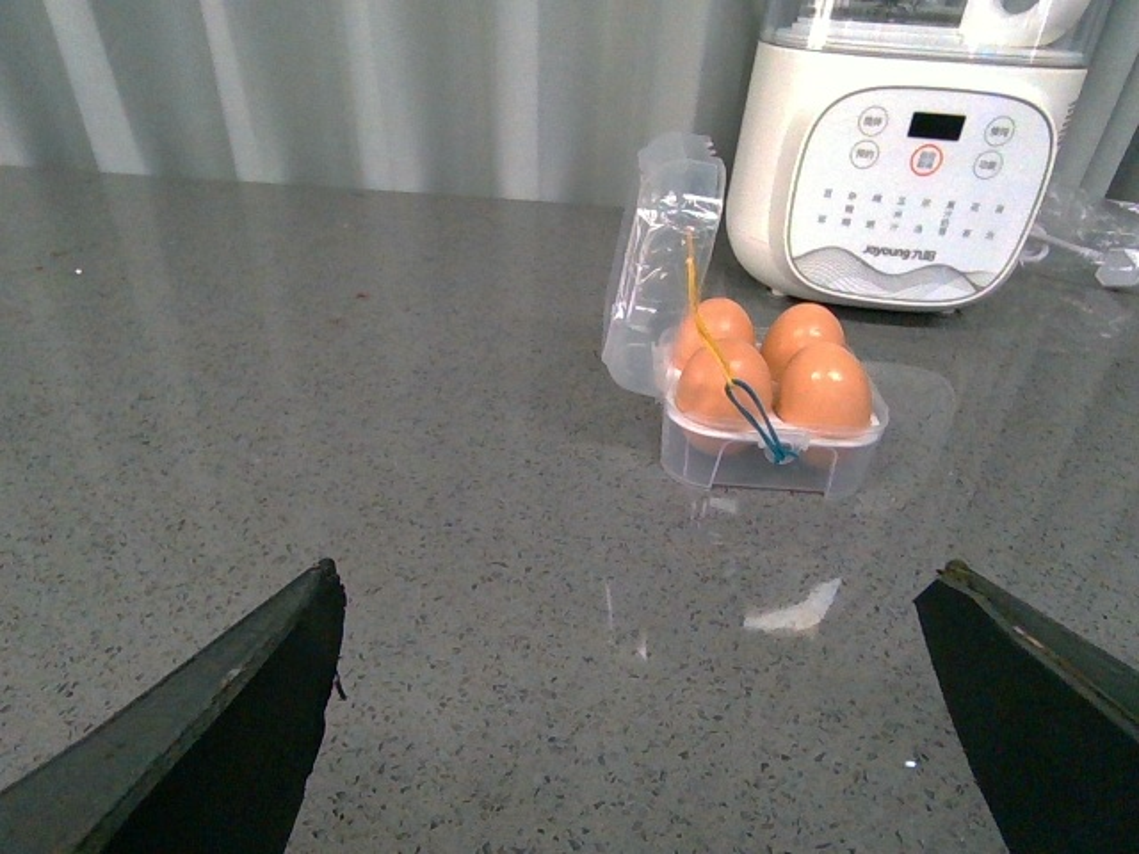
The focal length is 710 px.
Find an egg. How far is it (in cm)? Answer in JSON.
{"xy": [824, 395], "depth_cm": 30.6}
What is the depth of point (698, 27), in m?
0.647
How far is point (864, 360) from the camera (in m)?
0.452
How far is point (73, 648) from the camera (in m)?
0.235
